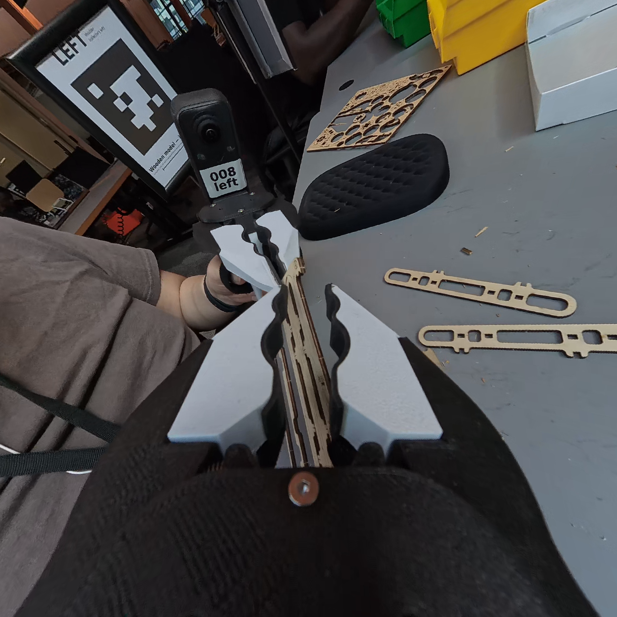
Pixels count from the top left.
### Could you check which is nearer to the camera, the white box at column 574, row 67 or point column 382, row 493? Format: JSON
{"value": "point column 382, row 493"}

### Could you check which is nearer to the camera, point column 15, row 160 or the cut-out wooden sheet at column 377, row 110? Format: JSON
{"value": "cut-out wooden sheet at column 377, row 110"}

### Could you check which is nearer to the camera, point column 40, row 316 or point column 55, row 219? Format: JSON
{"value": "point column 40, row 316"}

